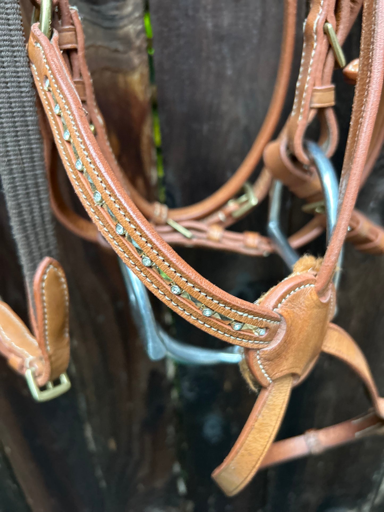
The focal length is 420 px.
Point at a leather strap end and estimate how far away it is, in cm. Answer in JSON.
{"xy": [53, 316], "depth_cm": 29.2}
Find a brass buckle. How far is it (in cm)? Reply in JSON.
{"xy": [49, 388], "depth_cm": 31.8}
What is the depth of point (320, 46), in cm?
26.3
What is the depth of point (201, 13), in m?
0.326
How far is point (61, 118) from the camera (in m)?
0.224
